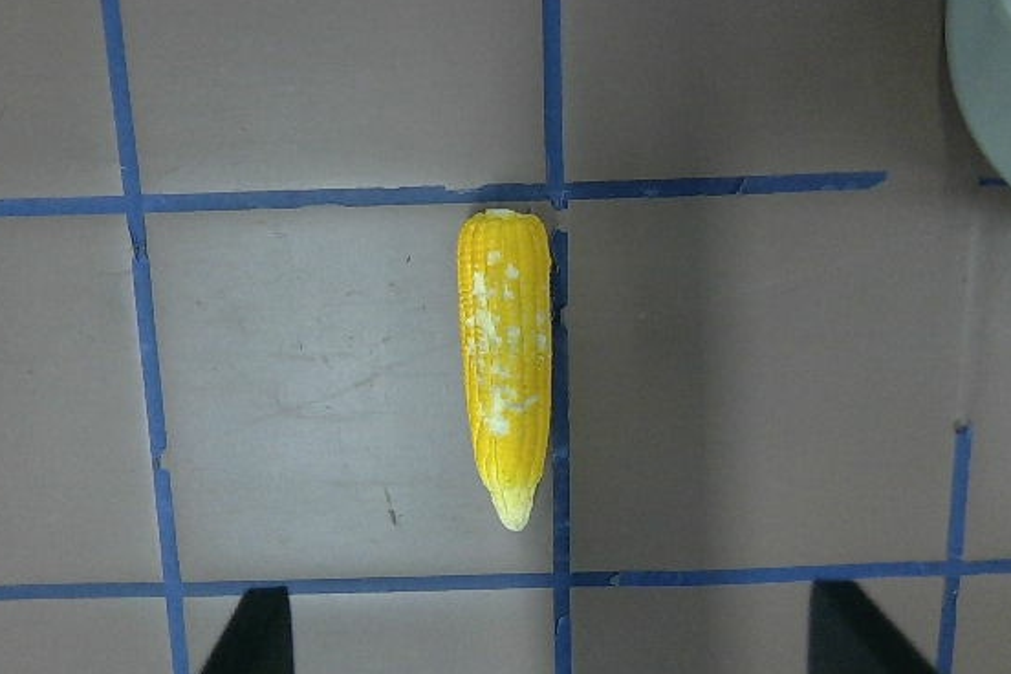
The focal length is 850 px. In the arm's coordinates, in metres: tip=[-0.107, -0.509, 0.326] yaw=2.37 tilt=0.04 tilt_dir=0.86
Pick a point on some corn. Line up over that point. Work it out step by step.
Corn: at (502, 246)
Spot straight below the gripper: (504, 331)
Offset right in the picture: about 0.001 m
Offset up in the picture: about 0.044 m
Picture right, in the arm's axes = (cos(yaw), sin(yaw)) = (cos(2.37), sin(2.37)) = (-0.717, 0.697)
Picture up, in the arm's axes = (-sin(yaw), cos(yaw)) = (-0.697, -0.717)
Move = offset right * picture right + offset up * picture up = 0.001 * (-0.717, 0.697) + 0.044 * (-0.697, -0.717) = (-0.031, -0.031) m
Target = tip + move = (-0.107, -0.509) + (-0.031, -0.031) = (-0.138, -0.540) m
Length of the move = sqrt((-0.031)^2 + (-0.031)^2) = 0.044 m
Lined up already (within 0.02 m)? 0.044 >= 0.02, so no
